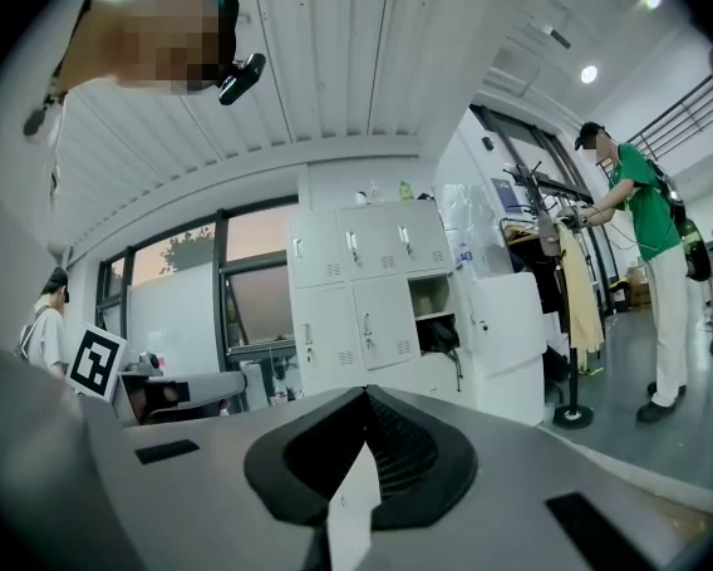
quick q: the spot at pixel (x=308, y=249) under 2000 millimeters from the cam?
yes

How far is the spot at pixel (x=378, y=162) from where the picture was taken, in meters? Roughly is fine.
about 1.66 meters

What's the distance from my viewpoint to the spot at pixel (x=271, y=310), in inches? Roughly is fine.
about 64 inches

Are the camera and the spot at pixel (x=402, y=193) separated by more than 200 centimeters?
no

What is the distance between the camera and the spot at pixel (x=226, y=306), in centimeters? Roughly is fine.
about 160 centimeters

